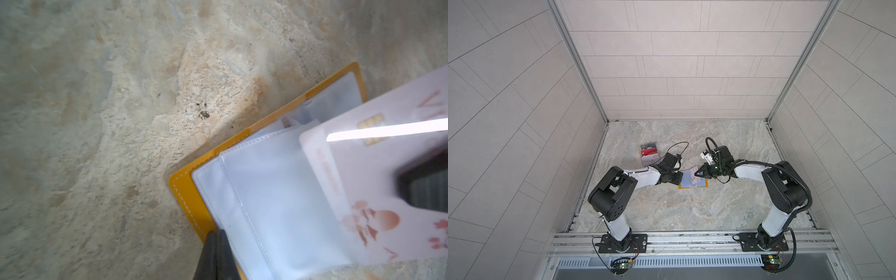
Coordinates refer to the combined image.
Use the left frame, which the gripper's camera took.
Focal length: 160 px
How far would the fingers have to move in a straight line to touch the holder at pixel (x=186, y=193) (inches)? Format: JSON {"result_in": 1.2}
